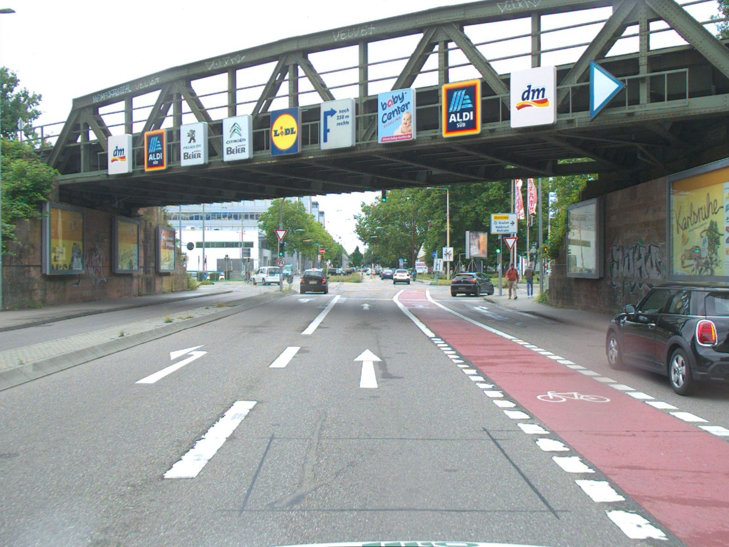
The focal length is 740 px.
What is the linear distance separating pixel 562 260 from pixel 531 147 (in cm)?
904

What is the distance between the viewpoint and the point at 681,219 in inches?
771

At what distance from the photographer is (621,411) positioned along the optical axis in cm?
830

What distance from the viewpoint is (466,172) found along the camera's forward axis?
29409 millimetres

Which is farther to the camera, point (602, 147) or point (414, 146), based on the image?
point (602, 147)

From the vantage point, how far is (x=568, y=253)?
106 ft

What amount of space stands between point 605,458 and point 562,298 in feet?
87.8

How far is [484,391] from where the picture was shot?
9.63m

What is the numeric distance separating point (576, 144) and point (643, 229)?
3365 mm

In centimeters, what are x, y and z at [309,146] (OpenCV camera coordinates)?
(-192, -422, 2572)

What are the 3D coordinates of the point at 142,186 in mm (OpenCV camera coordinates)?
(-10257, -3845, 34187)

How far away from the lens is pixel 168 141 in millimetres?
28987

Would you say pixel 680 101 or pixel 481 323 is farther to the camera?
pixel 481 323

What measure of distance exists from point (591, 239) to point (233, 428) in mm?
22364

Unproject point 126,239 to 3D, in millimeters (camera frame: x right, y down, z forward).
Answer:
(-12764, -1748, 39788)

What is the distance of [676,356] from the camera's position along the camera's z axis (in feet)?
31.5

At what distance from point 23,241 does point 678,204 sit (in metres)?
23.1

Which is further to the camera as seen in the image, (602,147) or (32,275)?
(32,275)

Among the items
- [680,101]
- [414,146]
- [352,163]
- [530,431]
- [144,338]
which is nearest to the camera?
[530,431]

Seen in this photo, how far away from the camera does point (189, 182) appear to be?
32.6 meters

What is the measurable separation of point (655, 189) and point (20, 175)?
77.9 feet

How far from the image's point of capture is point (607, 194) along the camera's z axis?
26.4 meters

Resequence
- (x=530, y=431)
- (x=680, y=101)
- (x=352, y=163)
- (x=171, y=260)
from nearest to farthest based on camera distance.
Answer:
(x=530, y=431), (x=680, y=101), (x=352, y=163), (x=171, y=260)
